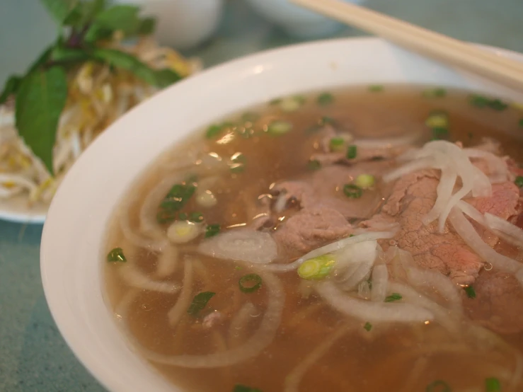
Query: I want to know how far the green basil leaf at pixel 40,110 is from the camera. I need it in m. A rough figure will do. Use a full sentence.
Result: Seen from the camera, the green basil leaf at pixel 40,110 lies at a depth of 0.31 meters.
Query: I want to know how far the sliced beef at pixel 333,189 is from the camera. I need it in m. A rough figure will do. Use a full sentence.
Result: Seen from the camera, the sliced beef at pixel 333,189 lies at a depth of 0.28 meters.
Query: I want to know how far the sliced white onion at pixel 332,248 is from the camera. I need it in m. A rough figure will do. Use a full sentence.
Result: Seen from the camera, the sliced white onion at pixel 332,248 lies at a depth of 0.24 meters.
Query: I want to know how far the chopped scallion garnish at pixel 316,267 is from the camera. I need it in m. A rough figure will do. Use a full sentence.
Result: Seen from the camera, the chopped scallion garnish at pixel 316,267 lies at a depth of 0.24 meters.
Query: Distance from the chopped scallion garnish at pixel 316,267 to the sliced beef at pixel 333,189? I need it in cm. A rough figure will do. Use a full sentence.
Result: The distance from the sliced beef at pixel 333,189 to the chopped scallion garnish at pixel 316,267 is 5 centimeters.
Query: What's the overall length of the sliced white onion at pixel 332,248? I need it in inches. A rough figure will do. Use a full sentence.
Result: The estimate for the length of the sliced white onion at pixel 332,248 is 2 inches.
